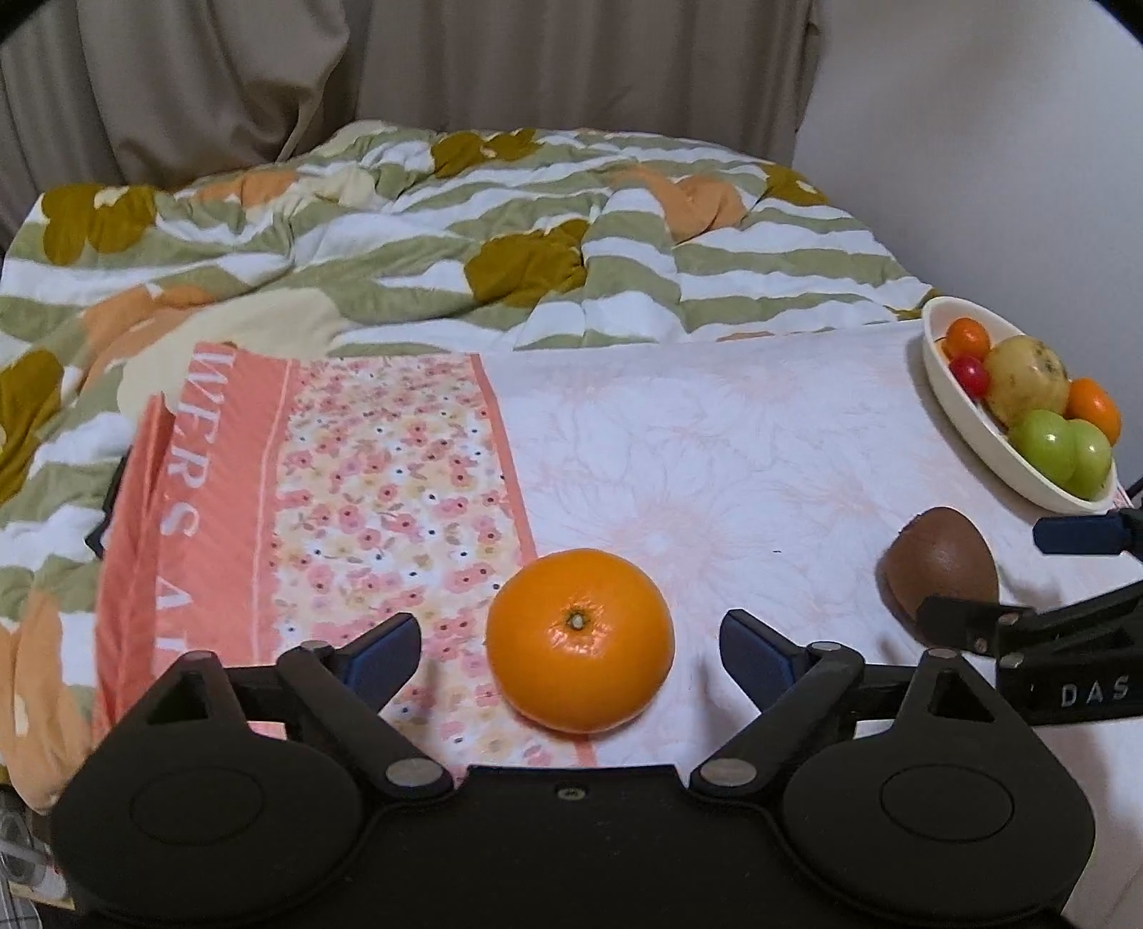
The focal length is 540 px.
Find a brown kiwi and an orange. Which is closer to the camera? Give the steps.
Brown kiwi: pixel (938, 553), depth ≈ 18.1 cm
Orange: pixel (581, 633), depth ≈ 14.5 cm
Comparison: 14.5 < 18.1
Closer to the camera: orange
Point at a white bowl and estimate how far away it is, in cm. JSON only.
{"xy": [974, 424], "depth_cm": 24.3}
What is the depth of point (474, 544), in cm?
20.8
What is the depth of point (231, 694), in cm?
7.5
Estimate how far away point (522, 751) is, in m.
0.165
